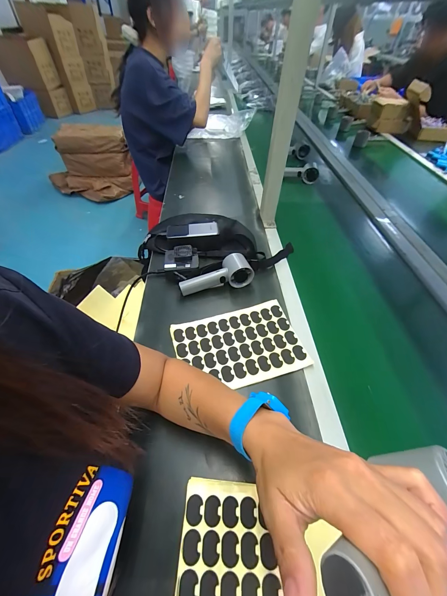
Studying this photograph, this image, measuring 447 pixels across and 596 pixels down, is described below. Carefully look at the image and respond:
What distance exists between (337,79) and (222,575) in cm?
290.4

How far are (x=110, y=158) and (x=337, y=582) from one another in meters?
2.586

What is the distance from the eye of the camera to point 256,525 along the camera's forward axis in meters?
0.295

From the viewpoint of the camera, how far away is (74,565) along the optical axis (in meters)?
0.194

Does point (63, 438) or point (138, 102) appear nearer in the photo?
point (63, 438)

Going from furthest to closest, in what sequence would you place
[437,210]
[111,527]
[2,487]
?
1. [437,210]
2. [111,527]
3. [2,487]

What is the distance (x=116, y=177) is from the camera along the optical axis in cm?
218.1

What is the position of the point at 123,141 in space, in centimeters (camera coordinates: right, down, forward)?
(-83.5, -131.0, 208.5)

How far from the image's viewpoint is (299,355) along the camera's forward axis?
437 millimetres

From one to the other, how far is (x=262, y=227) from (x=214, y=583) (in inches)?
27.48

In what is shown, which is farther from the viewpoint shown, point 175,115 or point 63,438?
point 175,115

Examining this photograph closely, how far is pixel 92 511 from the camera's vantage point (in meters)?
0.213

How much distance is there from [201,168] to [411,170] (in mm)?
1090

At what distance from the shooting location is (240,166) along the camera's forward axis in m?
0.967

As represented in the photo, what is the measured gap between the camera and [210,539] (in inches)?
11.41

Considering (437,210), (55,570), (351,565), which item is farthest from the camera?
(437,210)

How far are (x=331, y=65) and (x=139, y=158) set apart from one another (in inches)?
71.94

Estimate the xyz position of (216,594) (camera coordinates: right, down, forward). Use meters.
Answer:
(-0.008, 0.311, 0.261)

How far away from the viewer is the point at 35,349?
18.3 centimetres

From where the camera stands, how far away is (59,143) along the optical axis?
2.008 meters

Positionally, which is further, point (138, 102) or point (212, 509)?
point (138, 102)

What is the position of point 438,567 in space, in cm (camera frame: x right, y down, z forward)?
(9.9, 12.4, 11.5)

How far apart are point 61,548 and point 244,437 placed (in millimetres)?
161
